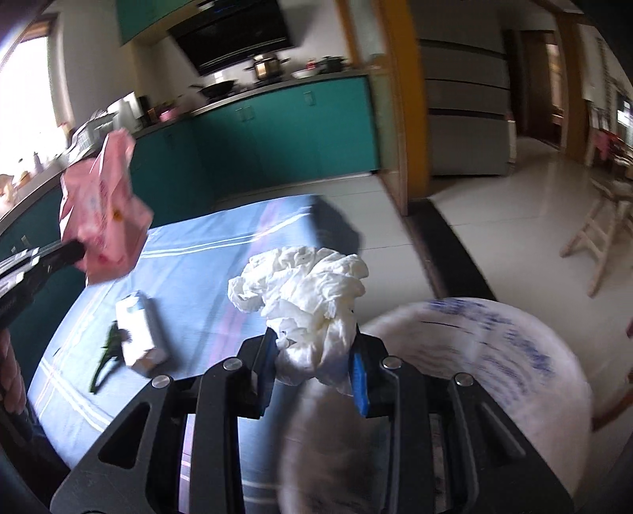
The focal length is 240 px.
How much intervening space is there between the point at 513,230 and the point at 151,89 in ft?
9.55

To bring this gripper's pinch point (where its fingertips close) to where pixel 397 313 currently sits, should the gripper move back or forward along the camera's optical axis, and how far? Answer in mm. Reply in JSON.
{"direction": "forward", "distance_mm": 87}

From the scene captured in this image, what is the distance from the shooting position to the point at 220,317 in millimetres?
243

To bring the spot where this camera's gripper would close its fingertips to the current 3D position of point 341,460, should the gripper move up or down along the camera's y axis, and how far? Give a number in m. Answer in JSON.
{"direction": "down", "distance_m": 0.135}

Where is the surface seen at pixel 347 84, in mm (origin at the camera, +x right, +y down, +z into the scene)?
(227, -1134, 1298)

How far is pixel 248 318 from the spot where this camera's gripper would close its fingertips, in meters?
0.13

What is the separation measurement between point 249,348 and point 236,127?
1782 millimetres

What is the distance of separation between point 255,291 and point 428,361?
233 millimetres

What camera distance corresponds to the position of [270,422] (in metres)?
0.15

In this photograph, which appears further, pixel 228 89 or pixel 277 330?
pixel 228 89

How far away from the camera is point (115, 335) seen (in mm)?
203

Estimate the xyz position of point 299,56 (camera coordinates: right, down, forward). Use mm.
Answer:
(-119, -1682, 1526)

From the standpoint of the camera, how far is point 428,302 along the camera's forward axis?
0.709ft

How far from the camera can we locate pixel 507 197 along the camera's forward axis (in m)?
1.20

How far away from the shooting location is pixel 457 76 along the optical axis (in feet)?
3.37

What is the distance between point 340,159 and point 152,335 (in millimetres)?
1679

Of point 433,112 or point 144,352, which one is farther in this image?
point 433,112

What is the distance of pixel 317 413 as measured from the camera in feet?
0.53

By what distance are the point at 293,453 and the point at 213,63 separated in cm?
241.5

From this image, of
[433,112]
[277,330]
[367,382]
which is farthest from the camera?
[433,112]

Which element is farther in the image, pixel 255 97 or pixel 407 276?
pixel 255 97

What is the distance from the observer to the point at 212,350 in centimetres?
20.9

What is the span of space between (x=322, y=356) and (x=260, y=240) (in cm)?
26.9

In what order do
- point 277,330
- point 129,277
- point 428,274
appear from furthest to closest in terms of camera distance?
point 428,274
point 129,277
point 277,330

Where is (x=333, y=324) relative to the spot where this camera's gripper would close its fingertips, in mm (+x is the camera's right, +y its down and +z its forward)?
(7, -10, -35)

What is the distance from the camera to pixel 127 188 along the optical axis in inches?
5.88

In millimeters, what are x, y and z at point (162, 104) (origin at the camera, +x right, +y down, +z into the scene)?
(-1402, -1415, 1604)
